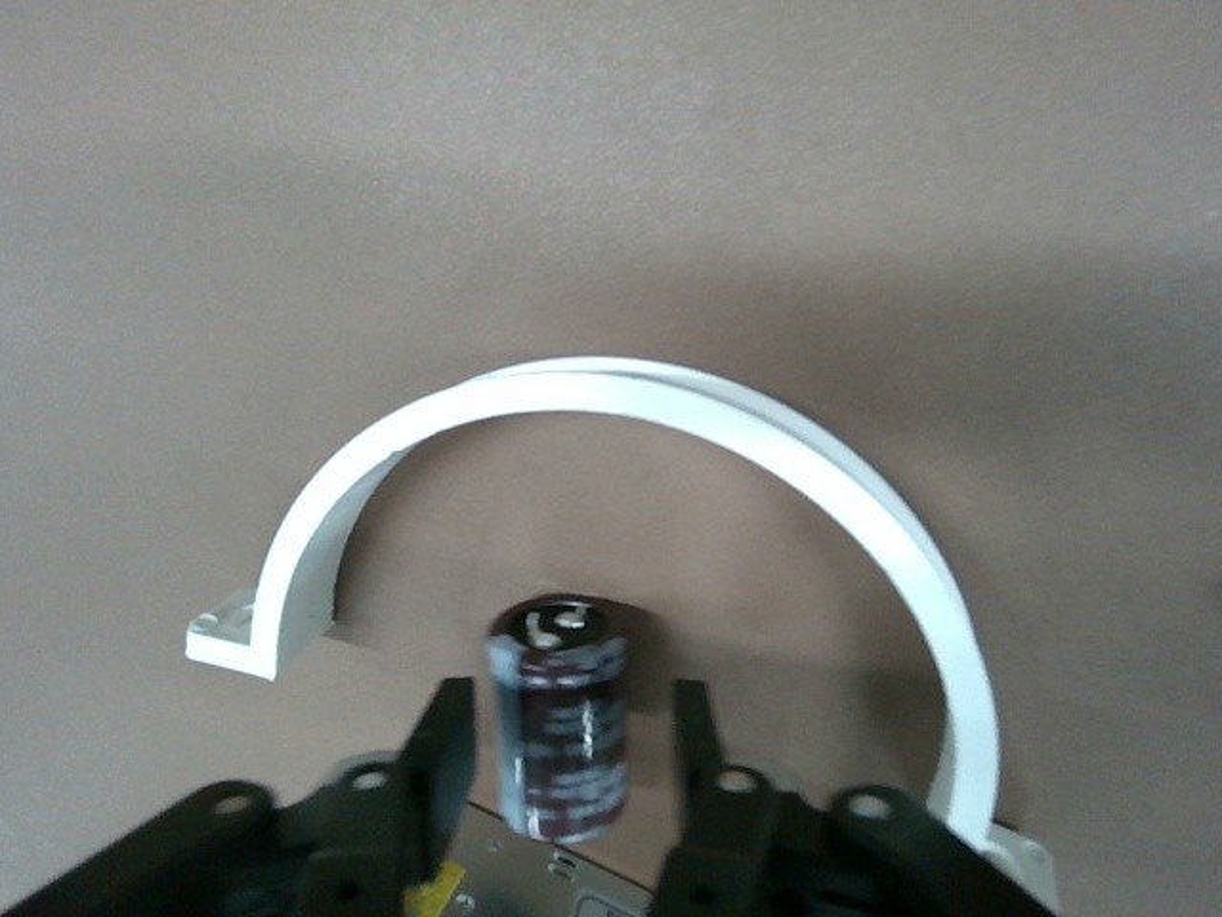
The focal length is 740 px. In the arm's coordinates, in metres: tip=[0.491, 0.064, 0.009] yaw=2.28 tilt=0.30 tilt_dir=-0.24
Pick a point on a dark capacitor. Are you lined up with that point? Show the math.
Dark capacitor: at (556, 746)
Going straight down, the gripper lands at: (570, 746)
Offset right in the picture ≈ 0.002 m
Offset up in the picture ≈ 0.010 m
Picture right, in the arm's axes = (cos(yaw), sin(yaw)) = (cos(2.28), sin(2.28)) = (-0.651, 0.759)
Picture up, in the arm's axes = (-sin(yaw), cos(yaw)) = (-0.759, -0.651)
Move = offset right * picture right + offset up * picture up = 0.002 * (-0.651, 0.759) + 0.010 * (-0.759, -0.651) = (-0.009, -0.005) m
New position = tip + move = (0.491, 0.064) + (-0.009, -0.005) = (0.482, 0.059) m
Distance to move = sqrt((-0.009)^2 + (-0.005)^2) = 0.010 m
Lined up (within 0.02 m)? 0.010 < 0.02, so yes
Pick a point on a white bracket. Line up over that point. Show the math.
White bracket: at (631, 392)
Going straight down, the gripper lands at: (570, 746)
Offset right in the picture ≈ 0.017 m
Offset up in the picture ≈ 0.081 m
Picture right, in the arm's axes = (cos(yaw), sin(yaw)) = (cos(2.28), sin(2.28)) = (-0.651, 0.759)
Picture up, in the arm's axes = (-sin(yaw), cos(yaw)) = (-0.759, -0.651)
Move = offset right * picture right + offset up * picture up = 0.017 * (-0.651, 0.759) + 0.081 * (-0.759, -0.651) = (-0.073, -0.040) m
New position = tip + move = (0.491, 0.064) + (-0.073, -0.040) = (0.418, 0.024) m
Distance to move = sqrt((-0.073)^2 + (-0.040)^2) = 0.083 m
Already lined up (within 0.02 m)? 0.083 >= 0.02, so no
